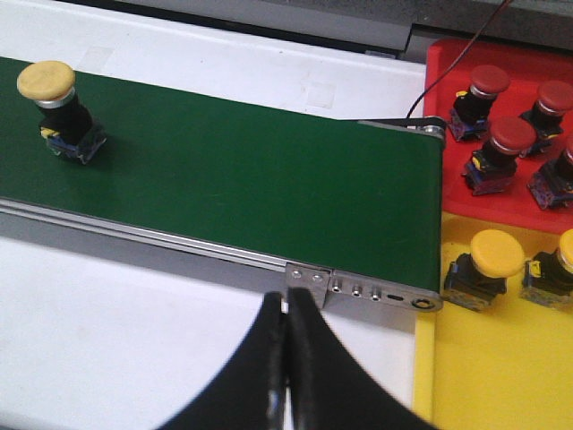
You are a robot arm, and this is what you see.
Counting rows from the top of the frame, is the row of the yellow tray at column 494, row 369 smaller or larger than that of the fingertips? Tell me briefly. The row number is larger for the yellow tray at column 494, row 369.
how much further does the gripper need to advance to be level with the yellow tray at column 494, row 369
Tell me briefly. 0.182m in the pointing direction.
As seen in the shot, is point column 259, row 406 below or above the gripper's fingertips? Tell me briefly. Point column 259, row 406 appears below the gripper's fingertips in the shot.
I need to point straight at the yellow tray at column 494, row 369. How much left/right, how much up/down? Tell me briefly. Approximately 0.159m to the right and 0.170m down.
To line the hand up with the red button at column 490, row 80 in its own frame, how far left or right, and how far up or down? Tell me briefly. Go 0.191m to the right and 0.033m up.
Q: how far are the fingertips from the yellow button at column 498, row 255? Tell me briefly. roughly 0.249m
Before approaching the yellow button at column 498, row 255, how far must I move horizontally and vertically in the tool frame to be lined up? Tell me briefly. The gripper should go 0.148m to the right and 0.074m down.
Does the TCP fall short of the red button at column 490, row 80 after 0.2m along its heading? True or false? true
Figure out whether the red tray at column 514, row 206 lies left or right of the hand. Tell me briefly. It's right for the red tray at column 514, row 206.
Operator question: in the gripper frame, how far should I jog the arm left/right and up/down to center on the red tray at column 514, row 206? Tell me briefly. Go 0.219m to the right and 0.082m down.
